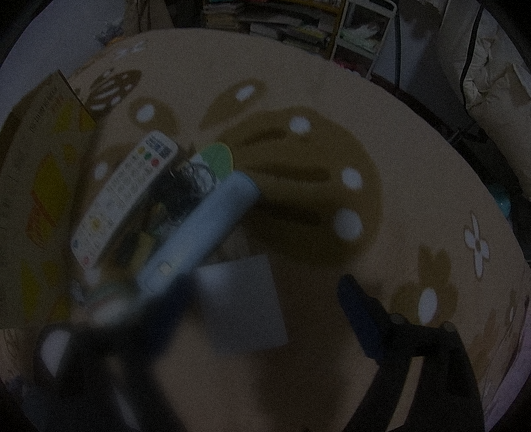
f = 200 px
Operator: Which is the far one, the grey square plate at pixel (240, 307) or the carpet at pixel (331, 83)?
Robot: The carpet.
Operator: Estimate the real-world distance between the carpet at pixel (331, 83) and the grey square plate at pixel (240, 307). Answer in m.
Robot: 0.281 m.
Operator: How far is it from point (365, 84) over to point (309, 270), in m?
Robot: 0.291 m.
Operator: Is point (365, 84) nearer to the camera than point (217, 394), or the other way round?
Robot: Point (217, 394).
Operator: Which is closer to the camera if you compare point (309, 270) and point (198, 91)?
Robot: Point (309, 270).
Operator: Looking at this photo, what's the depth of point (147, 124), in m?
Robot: 0.180 m.
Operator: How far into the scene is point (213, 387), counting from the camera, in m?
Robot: 0.117 m.
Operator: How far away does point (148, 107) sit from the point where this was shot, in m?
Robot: 0.187 m.
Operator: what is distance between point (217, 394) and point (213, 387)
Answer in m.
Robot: 0.008 m.
